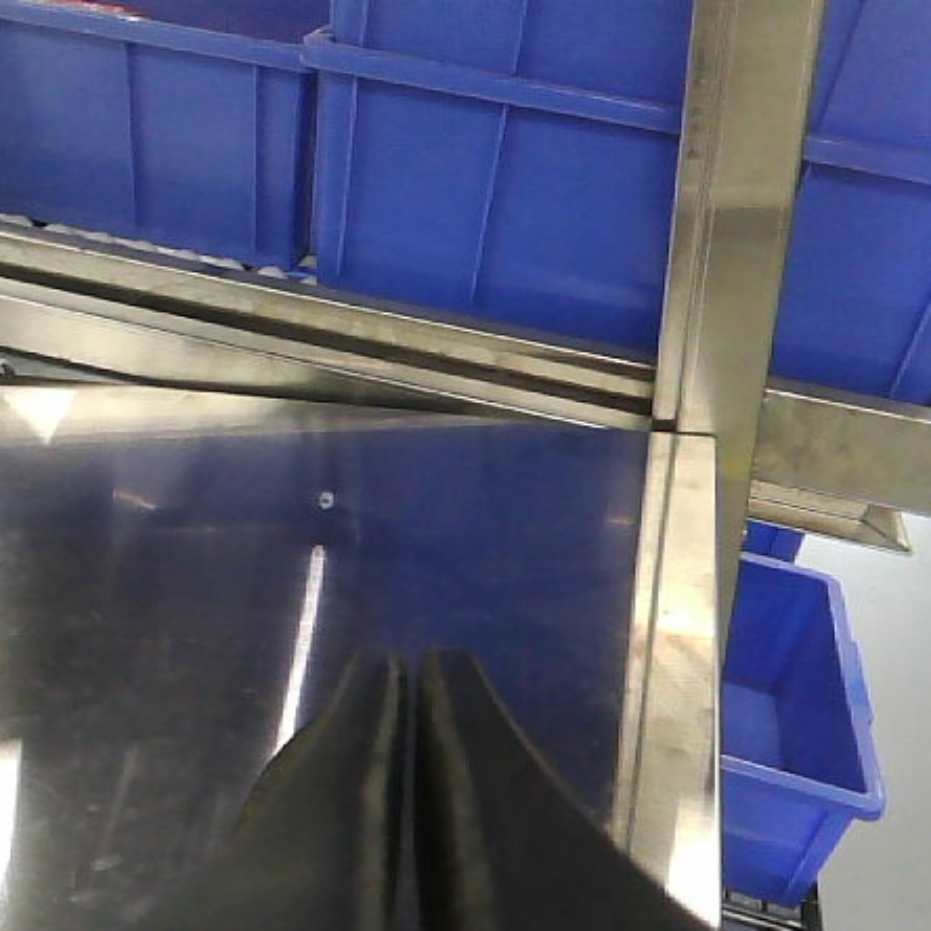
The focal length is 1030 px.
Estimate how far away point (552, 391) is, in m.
0.700
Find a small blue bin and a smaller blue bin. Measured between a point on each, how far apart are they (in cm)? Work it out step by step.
Small blue bin: at (154, 126), depth ≈ 77.5 cm
Smaller blue bin: at (797, 745), depth ≈ 122.7 cm
Difference in the image plane ≈ 86.9 cm
Depth difference = 122.7 - 77.5 = 45.2 cm
Straight-line distance = √(difference in the image plane² + depth difference²) = √(86.9² + 45.2²) = 98.0 cm
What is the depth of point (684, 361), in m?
0.627
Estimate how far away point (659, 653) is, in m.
0.471
